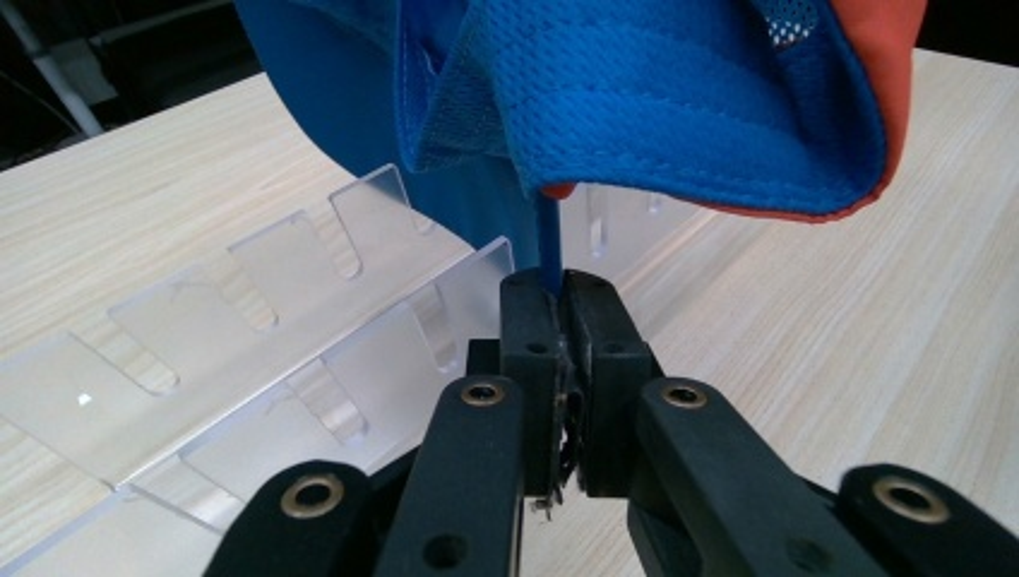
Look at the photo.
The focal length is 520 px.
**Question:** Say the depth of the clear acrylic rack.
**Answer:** ~18.4 cm.

